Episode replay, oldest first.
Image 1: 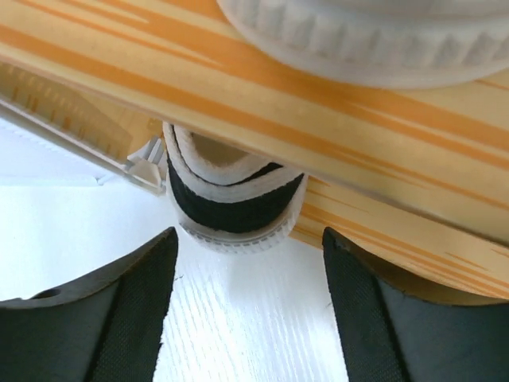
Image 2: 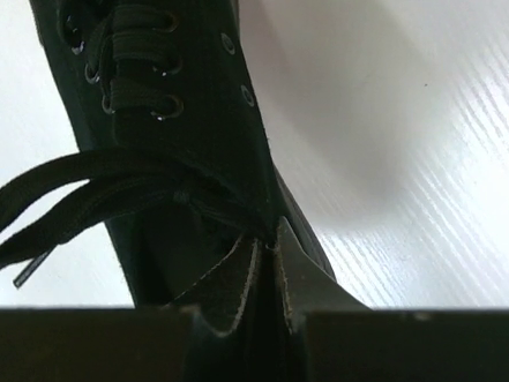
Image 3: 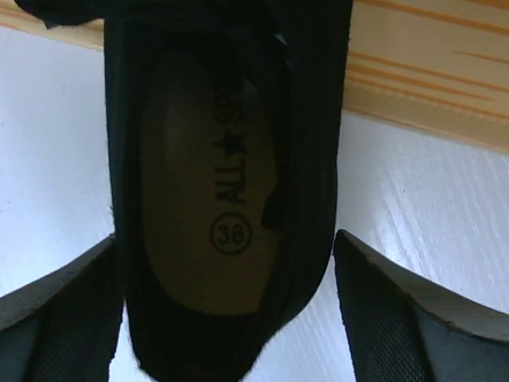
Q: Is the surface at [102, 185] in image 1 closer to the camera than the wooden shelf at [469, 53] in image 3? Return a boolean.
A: false
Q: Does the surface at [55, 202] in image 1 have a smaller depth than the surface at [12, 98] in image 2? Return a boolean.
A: true
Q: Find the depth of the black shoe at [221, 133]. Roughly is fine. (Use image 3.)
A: ~13 centimeters
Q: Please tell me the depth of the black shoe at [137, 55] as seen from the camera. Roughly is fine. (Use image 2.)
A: ~16 centimeters
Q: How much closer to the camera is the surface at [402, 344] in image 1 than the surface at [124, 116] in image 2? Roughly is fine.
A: 8 centimeters
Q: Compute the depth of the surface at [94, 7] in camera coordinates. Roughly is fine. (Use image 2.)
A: ~17 centimeters
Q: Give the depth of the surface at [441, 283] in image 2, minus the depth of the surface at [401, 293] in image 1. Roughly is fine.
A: 16 centimeters
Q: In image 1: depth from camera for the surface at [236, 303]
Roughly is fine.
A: ~20 centimeters
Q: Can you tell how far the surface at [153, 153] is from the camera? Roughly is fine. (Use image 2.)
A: ~14 centimeters
